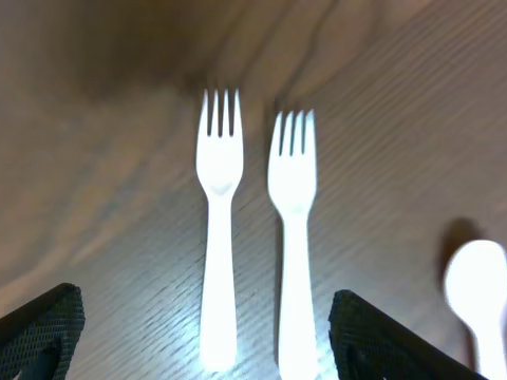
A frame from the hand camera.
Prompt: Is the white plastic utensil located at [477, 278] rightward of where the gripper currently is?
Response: Yes.

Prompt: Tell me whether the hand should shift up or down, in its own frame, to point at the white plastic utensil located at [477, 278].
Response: Move the gripper down.

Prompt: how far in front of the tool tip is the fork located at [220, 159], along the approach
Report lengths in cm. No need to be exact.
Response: Around 11 cm to go.

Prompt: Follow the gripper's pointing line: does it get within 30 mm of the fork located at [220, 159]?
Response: Yes.

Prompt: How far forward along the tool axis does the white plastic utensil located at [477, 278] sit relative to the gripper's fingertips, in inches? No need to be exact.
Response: 3 in along the approach axis.

